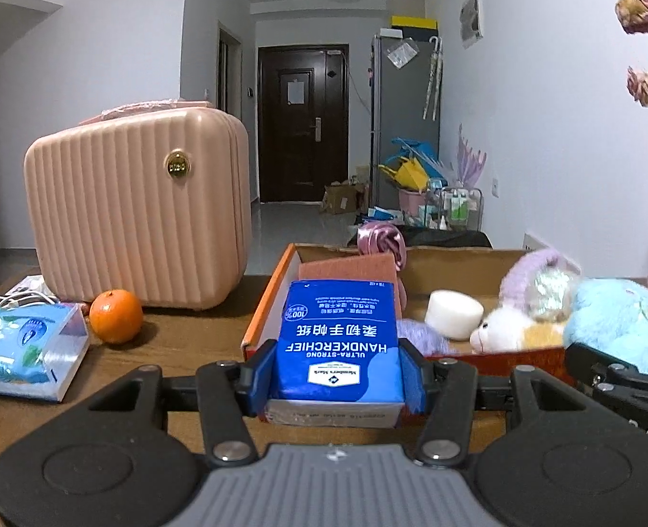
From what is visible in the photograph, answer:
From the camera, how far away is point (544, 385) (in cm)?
8.1

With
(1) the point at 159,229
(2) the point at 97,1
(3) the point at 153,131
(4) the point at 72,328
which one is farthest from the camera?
(2) the point at 97,1

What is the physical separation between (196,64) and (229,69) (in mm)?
1140

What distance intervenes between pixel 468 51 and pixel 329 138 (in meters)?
2.78

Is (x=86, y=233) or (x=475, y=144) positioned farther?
(x=475, y=144)

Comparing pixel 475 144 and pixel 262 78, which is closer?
pixel 475 144

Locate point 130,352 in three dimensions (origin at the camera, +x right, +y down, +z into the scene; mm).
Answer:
(-205, 94, 331)

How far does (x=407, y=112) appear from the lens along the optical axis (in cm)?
268.7

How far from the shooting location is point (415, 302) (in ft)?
1.41

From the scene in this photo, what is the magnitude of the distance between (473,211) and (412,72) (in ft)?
4.76

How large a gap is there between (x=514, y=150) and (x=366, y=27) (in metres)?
3.50

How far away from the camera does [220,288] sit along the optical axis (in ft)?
1.30

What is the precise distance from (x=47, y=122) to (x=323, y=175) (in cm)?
343.5

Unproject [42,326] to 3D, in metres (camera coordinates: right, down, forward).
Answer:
(-0.267, 0.060, 0.256)

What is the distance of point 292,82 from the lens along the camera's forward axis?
4219mm

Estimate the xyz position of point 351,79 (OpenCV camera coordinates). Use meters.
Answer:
(0.332, -2.365, 4.157)

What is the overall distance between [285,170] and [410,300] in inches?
175.80

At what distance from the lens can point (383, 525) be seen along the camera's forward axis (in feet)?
0.14

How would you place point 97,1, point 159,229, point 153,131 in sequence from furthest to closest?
1. point 97,1
2. point 159,229
3. point 153,131

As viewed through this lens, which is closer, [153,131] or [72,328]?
[72,328]

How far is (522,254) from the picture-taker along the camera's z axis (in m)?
0.42

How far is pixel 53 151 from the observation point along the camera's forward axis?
1.090 feet

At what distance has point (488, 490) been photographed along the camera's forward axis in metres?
0.04
